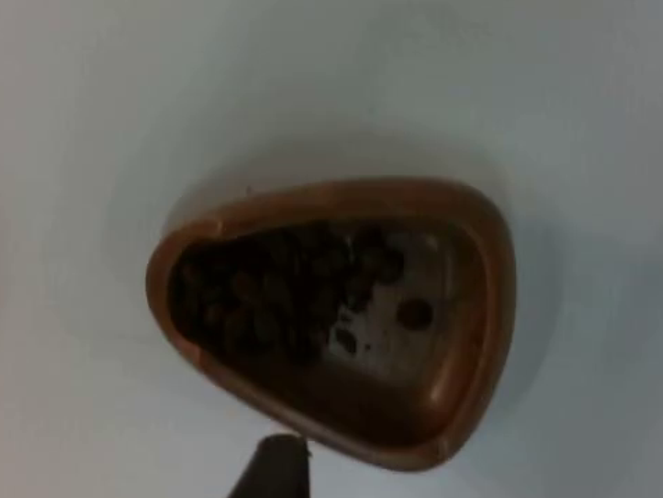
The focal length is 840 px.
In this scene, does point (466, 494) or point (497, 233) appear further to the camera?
point (466, 494)

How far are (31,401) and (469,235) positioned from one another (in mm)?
129

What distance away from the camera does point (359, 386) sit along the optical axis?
9.09 inches

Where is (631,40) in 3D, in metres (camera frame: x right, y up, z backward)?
(0.080, 0.055, -0.227)

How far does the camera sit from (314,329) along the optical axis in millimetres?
227

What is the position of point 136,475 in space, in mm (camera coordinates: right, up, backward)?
(-55, -64, -239)

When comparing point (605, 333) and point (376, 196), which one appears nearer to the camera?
point (376, 196)

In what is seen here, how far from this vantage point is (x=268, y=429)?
0.24 m

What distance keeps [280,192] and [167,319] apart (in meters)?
0.04

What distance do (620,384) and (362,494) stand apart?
0.257 feet

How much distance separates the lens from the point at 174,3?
226 mm

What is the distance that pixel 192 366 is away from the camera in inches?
9.28

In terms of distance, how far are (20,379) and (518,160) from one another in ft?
0.49

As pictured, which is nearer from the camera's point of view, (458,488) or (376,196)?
(376,196)

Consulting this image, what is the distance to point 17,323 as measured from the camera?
0.23m

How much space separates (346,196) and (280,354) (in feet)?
0.15

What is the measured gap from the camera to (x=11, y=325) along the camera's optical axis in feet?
0.77

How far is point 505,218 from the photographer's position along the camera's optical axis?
0.23 meters

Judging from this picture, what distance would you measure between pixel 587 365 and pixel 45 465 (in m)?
0.15

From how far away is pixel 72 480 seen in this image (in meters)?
0.24

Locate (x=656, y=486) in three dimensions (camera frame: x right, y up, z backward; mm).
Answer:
(92, -67, -239)
